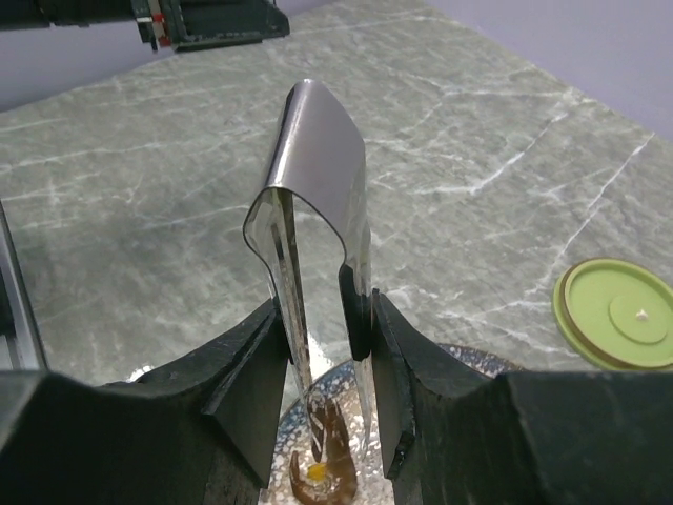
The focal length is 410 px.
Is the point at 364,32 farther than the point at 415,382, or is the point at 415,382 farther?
the point at 364,32

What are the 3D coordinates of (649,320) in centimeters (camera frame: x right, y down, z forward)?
(26.5, 6.1, 35.5)

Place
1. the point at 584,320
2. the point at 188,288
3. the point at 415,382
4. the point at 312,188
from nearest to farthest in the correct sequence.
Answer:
the point at 415,382
the point at 312,188
the point at 584,320
the point at 188,288

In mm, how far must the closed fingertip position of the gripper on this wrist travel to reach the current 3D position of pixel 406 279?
255

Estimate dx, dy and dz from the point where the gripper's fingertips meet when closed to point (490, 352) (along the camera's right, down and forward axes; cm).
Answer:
(13.1, 6.9, 20.3)

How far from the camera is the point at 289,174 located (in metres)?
0.094

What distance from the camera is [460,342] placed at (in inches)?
14.10

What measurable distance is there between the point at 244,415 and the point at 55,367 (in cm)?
35.2

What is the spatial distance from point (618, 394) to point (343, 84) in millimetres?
603

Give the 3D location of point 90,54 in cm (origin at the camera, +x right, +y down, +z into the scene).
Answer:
(-36.7, -28.4, 59.2)

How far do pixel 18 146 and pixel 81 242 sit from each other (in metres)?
0.203

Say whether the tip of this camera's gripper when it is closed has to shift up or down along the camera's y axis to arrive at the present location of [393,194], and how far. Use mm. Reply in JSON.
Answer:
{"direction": "up", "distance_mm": 81}

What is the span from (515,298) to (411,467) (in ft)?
1.160

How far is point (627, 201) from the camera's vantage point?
452 millimetres

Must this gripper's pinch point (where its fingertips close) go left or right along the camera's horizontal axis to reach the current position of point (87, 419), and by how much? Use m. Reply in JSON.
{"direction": "left", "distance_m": 0.020}

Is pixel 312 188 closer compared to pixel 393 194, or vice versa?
pixel 312 188

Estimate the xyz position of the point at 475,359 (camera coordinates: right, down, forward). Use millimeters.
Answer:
(105, 87, 329)

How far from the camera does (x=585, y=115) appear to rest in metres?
0.541

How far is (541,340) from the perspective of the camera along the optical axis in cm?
35.9

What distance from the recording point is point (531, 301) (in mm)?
381

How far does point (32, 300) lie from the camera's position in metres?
0.386

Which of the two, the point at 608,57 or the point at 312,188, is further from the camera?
the point at 608,57

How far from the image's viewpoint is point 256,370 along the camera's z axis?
95 millimetres

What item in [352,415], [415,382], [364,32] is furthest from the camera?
[364,32]

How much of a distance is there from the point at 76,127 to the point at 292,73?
29.9 cm

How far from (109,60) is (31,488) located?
0.727 meters

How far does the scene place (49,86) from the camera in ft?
1.936
